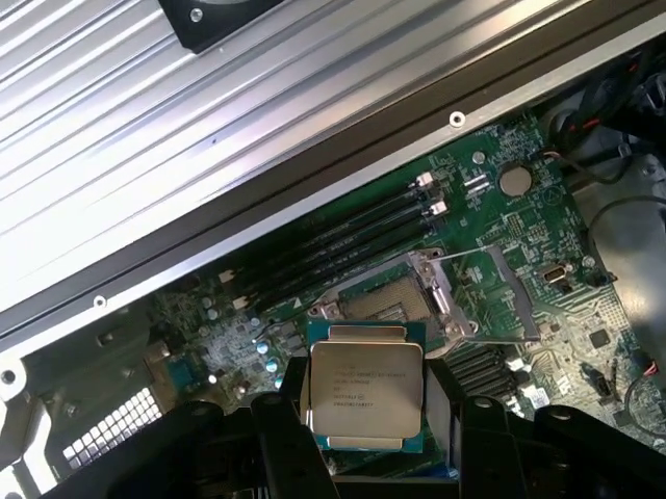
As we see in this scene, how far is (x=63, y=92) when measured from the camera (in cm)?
32.2

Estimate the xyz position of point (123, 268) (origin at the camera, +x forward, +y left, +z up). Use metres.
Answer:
(0.142, 0.073, -0.005)

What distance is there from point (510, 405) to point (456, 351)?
0.055 m

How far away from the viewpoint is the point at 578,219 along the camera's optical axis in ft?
0.878

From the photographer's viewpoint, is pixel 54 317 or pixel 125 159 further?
pixel 125 159

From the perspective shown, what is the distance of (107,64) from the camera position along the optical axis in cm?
31.5

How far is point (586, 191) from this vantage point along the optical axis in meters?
0.278

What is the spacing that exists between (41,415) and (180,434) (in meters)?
0.125

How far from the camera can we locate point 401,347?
0.138 m

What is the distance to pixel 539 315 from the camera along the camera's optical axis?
276 millimetres

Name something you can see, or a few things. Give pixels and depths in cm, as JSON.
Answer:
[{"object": "cpu cover", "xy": [438, 303], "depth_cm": 27.4}]

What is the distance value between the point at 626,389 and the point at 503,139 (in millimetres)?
189

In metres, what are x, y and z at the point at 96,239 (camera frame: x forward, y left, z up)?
(0.336, 0.195, 0.012)

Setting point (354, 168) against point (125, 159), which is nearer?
point (354, 168)

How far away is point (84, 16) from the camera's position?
31.3cm

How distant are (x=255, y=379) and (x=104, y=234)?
173mm

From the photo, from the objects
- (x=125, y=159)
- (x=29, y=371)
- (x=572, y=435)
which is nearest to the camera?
(x=572, y=435)

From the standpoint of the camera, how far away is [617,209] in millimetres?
276
